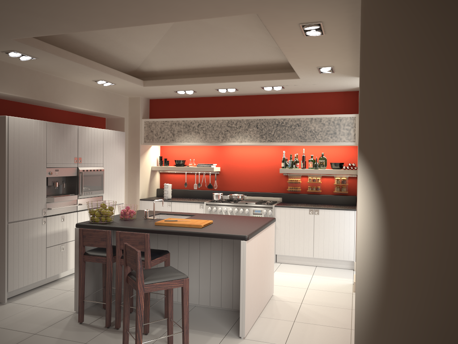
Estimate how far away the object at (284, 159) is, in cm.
741.0
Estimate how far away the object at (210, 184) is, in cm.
813.5
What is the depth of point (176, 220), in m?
4.579
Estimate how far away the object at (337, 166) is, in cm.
722.8
